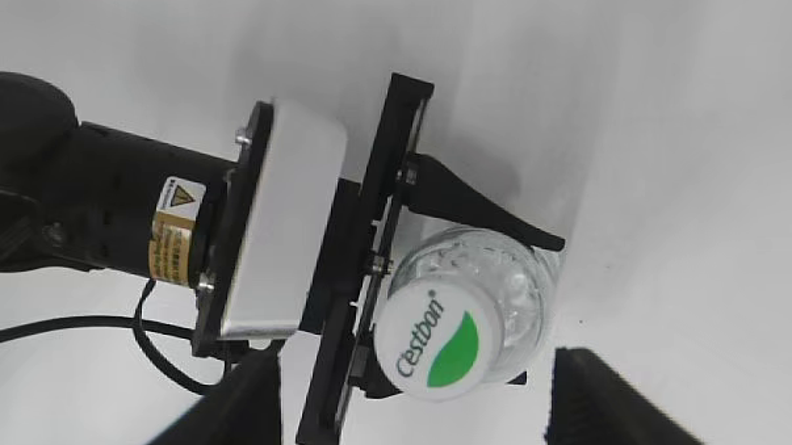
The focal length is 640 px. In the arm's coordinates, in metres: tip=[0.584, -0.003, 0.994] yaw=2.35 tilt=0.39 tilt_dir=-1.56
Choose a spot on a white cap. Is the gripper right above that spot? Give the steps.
White cap: at (439, 332)
Spot straight below the gripper: (457, 345)
Offset right in the image ~ -0.005 m
Offset up in the image ~ 0.002 m
Image right, in the arm's axes = (cos(yaw), sin(yaw)) = (cos(2.35), sin(2.35)) = (-0.703, 0.711)
Image up, in the arm's axes = (-sin(yaw), cos(yaw)) = (-0.711, -0.703)
Move = offset right * image right + offset up * image up = -0.005 * (-0.703, 0.711) + 0.002 * (-0.711, -0.703) = (0.002, -0.005) m
Target = tip + move = (0.584, -0.003) + (0.002, -0.005) = (0.586, -0.008) m
Distance to move = sqrt(0.002**2 + (-0.005)**2) = 0.005 m
Lined up (within 0.02 m)? 0.005 < 0.02, so yes
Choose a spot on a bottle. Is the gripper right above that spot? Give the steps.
Bottle: at (465, 319)
Spot straight below the gripper: (457, 345)
Offset right in the image ~ 0.001 m
Offset up in the image ~ 0.006 m
Image right, in the arm's axes = (cos(yaw), sin(yaw)) = (cos(2.35), sin(2.35)) = (-0.703, 0.711)
Image up, in the arm's axes = (-sin(yaw), cos(yaw)) = (-0.711, -0.703)
Move = offset right * image right + offset up * image up = 0.001 * (-0.703, 0.711) + 0.006 * (-0.711, -0.703) = (-0.005, -0.004) m
Target = tip + move = (0.584, -0.003) + (-0.005, -0.004) = (0.579, -0.007) m
Distance to move = sqrt((-0.005)**2 + (-0.004)**2) = 0.006 m
Lined up (within 0.02 m)? 0.006 < 0.02, so yes
